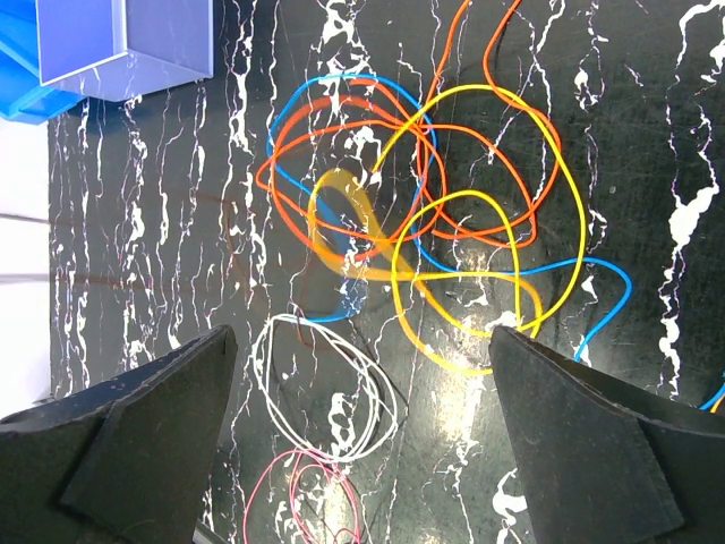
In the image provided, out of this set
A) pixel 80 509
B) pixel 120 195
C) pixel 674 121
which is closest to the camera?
pixel 80 509

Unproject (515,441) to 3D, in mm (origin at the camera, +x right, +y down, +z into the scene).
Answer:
(42, 46, 124)

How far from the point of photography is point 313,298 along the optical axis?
337 mm

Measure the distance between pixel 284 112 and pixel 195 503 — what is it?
292 mm

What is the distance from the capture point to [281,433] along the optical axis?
371mm

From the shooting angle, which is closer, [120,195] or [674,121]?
[674,121]

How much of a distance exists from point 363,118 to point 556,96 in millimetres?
124

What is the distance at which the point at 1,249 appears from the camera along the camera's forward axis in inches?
24.58

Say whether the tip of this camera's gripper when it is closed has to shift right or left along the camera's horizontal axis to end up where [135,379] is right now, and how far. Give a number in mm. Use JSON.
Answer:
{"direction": "left", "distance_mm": 49}

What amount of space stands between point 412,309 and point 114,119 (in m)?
0.417

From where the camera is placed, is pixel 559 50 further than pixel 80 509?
Yes

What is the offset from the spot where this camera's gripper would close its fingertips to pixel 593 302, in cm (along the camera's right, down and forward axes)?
(11.8, -0.6, 7.7)

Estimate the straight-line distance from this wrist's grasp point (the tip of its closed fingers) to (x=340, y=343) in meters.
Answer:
0.180

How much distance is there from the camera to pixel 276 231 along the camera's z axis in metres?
0.354

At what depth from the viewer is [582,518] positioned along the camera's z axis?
87mm

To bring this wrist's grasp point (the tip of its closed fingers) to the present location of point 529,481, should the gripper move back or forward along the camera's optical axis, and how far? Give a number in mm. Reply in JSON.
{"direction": "back", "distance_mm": 34}

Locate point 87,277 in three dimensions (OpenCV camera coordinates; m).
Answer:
(-0.353, 0.000, 0.555)

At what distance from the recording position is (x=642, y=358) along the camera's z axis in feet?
0.707

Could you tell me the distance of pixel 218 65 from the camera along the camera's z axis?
38.0 centimetres

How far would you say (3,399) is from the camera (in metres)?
0.671

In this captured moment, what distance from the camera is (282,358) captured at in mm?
362

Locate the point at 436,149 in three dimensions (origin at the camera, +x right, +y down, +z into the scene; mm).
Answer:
(42, -78, 269)

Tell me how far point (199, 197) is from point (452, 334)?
270 mm

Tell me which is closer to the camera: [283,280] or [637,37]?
[637,37]

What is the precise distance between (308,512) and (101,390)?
31.9 cm

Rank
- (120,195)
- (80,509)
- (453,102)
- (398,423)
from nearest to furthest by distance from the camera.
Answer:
(80,509)
(453,102)
(398,423)
(120,195)

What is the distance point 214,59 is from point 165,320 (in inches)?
10.13
